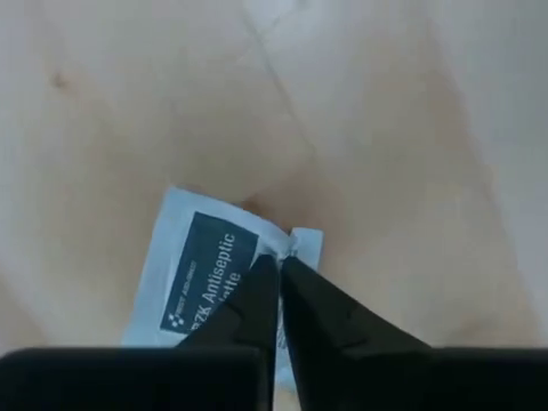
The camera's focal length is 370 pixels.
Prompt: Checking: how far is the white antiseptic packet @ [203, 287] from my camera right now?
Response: Approximately 10.3 centimetres

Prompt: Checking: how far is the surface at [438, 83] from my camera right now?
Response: Approximately 10.2 centimetres

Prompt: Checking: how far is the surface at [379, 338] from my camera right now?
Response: Approximately 6.2 centimetres

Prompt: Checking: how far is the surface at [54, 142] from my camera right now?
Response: Approximately 9.3 centimetres

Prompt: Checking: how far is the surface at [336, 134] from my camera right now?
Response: Approximately 10.2 centimetres

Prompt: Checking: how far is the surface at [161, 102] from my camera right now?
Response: Approximately 9.4 centimetres

